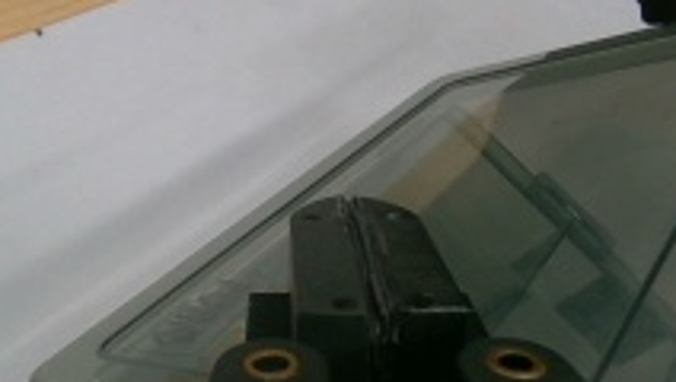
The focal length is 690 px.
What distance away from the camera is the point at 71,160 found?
238 millimetres

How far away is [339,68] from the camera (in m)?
0.332

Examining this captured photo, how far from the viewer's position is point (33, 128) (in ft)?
0.782

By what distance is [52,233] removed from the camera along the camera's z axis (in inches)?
8.65

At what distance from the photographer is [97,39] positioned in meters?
0.275

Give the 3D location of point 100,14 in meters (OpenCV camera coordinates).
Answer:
(-0.098, -0.073, 0.284)

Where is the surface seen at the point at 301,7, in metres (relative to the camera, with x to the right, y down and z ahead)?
(-0.019, -0.089, 0.345)

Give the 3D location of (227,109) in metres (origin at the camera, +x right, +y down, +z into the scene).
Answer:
(-0.046, -0.033, 0.285)

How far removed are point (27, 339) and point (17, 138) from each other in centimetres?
7.5

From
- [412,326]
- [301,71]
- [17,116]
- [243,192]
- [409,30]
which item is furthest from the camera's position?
[409,30]

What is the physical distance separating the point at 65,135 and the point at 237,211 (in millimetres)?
68

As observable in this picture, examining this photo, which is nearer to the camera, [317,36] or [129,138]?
[129,138]

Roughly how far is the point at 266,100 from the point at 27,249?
0.406ft

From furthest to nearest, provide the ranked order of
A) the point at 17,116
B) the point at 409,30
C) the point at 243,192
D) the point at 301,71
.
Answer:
the point at 409,30
the point at 301,71
the point at 243,192
the point at 17,116

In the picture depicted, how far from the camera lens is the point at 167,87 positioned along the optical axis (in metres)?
0.277

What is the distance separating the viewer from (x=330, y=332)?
0.268 feet

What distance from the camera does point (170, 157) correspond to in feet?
0.847

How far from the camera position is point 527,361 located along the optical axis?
0.076 metres

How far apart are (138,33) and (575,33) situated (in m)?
0.280

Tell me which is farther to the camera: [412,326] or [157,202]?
[157,202]

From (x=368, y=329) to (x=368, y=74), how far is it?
0.876 ft

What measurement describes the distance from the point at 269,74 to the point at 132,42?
6.0 centimetres

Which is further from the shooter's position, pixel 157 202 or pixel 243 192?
pixel 243 192
